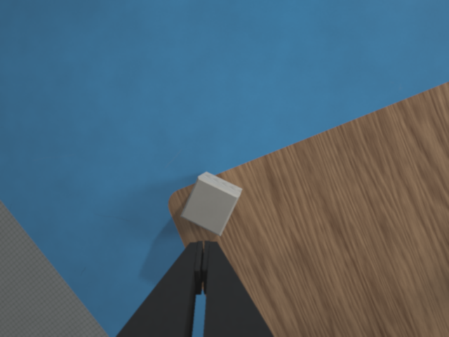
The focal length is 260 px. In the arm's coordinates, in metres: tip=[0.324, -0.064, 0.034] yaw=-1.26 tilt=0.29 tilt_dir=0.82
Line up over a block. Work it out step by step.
Block: pixel (211, 203)
Going straight down, the gripper lands at: (218, 223)
Offset right in the image ≈ -0.005 m
Offset up in the image ≈ 0.013 m
Image right, in the arm's axes = (cos(yaw), sin(yaw)) = (cos(-1.26), sin(-1.26)) = (0.306, -0.952)
Image up, in the arm's axes = (-sin(yaw), cos(yaw)) = (0.952, 0.306)
Move = offset right × image right + offset up × image up = -0.005 × (0.306, -0.952) + 0.013 × (0.952, 0.306) = (0.011, 0.009) m
Target = tip + move = (0.324, -0.064) + (0.011, 0.009) = (0.335, -0.055) m
Distance to move = √(0.011² + 0.009²) = 0.014 m
Lined up already (within 0.02 m)? 0.014 < 0.02, so yes
